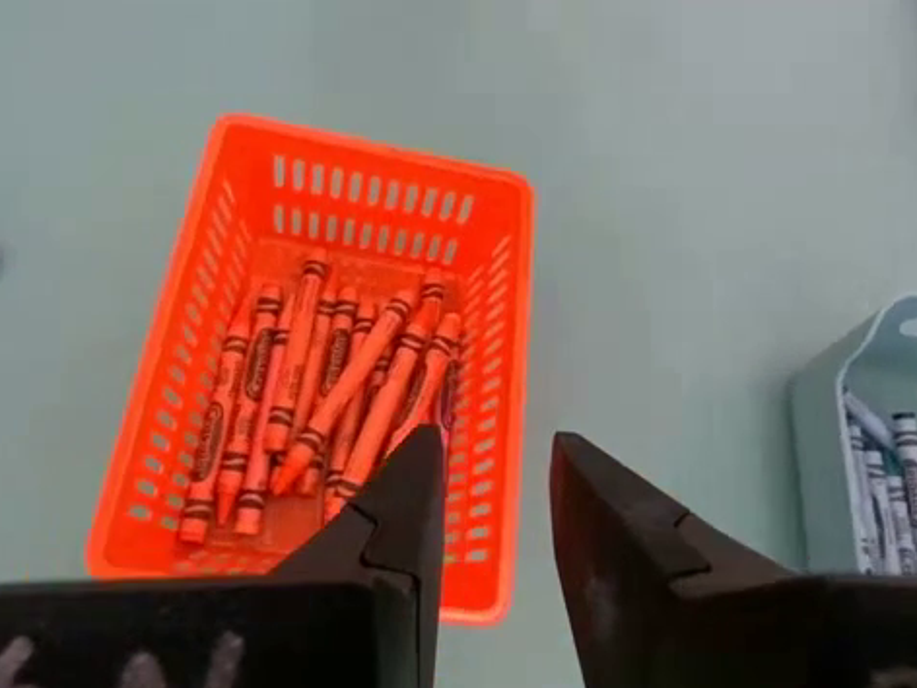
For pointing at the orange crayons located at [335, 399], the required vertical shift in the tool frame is down.
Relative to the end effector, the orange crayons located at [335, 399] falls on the left.
